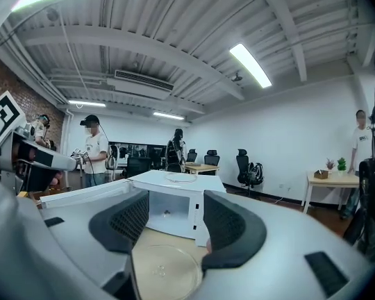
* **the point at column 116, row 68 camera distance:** 1.71 m
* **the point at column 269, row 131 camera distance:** 2.20 m
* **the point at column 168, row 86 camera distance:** 2.23 m
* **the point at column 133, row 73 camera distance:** 1.73 m
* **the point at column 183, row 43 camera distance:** 1.30 m
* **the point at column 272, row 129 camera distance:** 2.16 m
